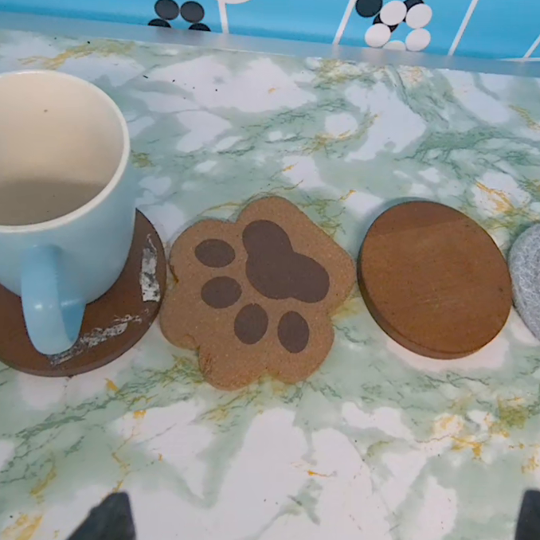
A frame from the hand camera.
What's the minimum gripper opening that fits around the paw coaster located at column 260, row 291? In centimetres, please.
About 12 centimetres.
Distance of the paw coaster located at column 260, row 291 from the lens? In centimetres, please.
About 35 centimetres.
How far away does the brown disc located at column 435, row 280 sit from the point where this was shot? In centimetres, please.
About 37 centimetres.
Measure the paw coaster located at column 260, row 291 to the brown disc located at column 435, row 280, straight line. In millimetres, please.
About 121 millimetres.
